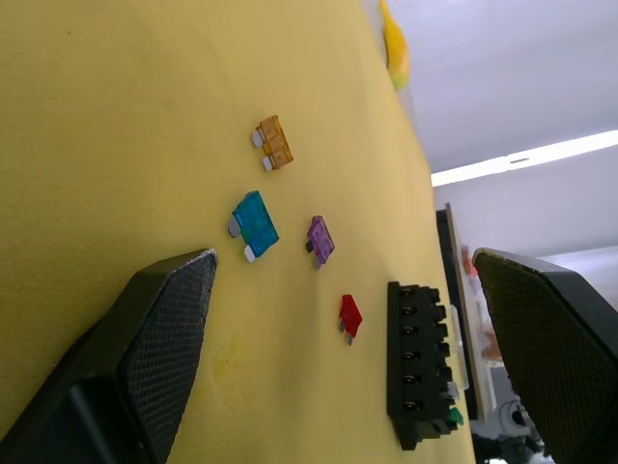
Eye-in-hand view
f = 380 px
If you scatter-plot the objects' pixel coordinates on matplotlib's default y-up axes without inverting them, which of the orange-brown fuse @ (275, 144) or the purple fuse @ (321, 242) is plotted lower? the orange-brown fuse
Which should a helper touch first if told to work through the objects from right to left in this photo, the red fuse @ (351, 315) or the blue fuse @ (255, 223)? the red fuse
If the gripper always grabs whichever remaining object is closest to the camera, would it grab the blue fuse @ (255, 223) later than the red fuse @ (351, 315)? no
